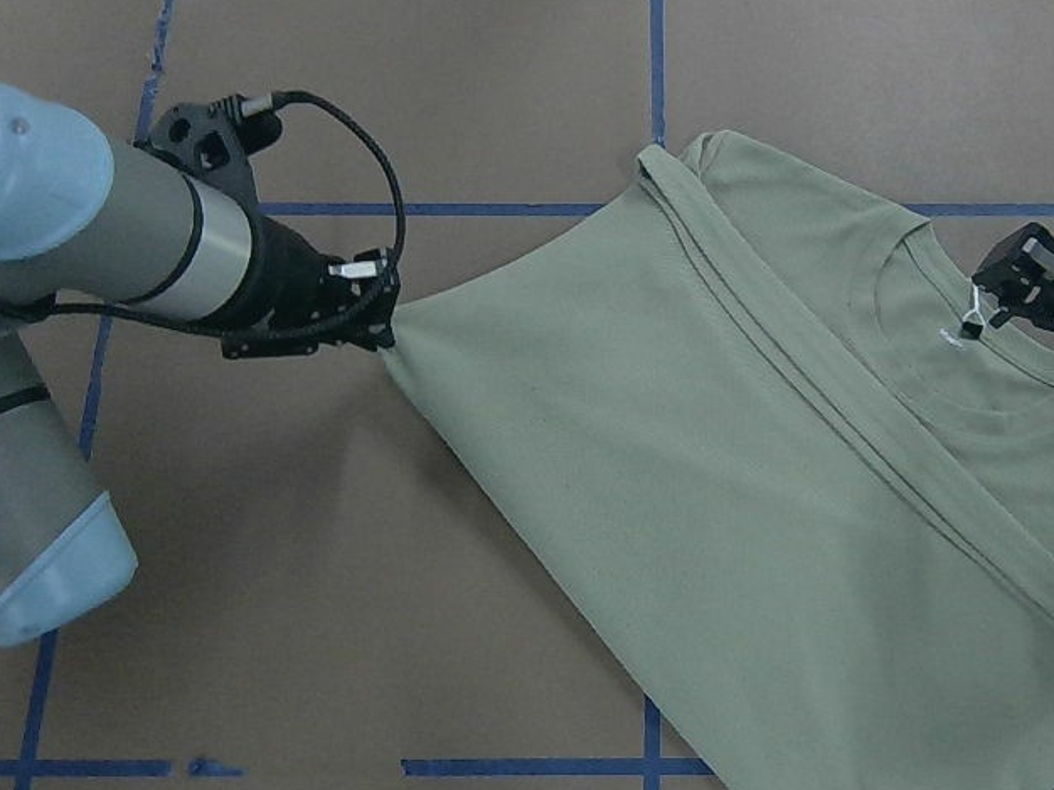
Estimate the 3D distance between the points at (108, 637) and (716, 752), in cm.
41.1
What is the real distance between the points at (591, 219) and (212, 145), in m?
0.294
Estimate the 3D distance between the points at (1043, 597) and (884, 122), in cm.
37.7
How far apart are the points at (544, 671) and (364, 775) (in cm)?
13.0
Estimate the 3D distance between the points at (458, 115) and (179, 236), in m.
0.387
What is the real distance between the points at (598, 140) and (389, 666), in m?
0.421
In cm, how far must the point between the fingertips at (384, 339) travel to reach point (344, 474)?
10.1
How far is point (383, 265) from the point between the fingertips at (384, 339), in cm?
10.7
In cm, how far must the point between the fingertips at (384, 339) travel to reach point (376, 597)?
17.4
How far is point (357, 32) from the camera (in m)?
0.951
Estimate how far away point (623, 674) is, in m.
0.776
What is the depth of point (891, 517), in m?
0.814
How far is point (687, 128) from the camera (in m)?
0.922
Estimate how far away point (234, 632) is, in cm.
78.8
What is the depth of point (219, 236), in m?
0.597
